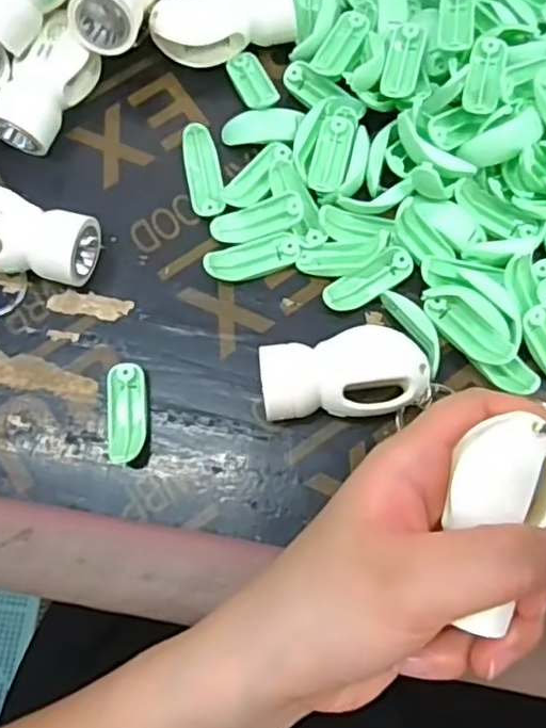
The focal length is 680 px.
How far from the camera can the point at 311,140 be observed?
30.0 cm

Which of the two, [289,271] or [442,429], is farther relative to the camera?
[289,271]

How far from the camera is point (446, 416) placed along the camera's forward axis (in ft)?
0.74

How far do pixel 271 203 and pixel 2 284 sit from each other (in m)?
0.12

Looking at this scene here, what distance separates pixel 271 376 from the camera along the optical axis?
26.2 centimetres

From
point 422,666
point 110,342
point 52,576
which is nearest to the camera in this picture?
point 422,666

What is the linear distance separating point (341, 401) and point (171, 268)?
101 millimetres

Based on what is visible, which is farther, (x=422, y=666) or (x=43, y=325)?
(x=43, y=325)

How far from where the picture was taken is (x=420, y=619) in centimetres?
19.2

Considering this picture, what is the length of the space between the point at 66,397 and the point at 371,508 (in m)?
0.15

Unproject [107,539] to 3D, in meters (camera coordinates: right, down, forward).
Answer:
(-0.064, 0.067, 0.271)

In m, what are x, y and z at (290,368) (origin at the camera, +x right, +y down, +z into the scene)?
(0.007, 0.001, 0.264)

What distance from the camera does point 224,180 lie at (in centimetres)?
30.8

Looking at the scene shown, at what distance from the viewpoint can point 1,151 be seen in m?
0.32

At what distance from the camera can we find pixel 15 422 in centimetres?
29.1

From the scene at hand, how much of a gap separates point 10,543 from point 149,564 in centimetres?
5.4

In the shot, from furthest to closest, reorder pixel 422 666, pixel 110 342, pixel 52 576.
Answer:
pixel 110 342, pixel 52 576, pixel 422 666

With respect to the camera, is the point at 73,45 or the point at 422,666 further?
the point at 73,45

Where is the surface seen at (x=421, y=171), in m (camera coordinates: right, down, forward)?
(0.061, -0.080, 0.273)

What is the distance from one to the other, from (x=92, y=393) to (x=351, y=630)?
0.497 feet

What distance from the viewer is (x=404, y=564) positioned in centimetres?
19.3

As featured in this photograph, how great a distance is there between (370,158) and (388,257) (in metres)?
0.05

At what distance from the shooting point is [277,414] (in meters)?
0.27
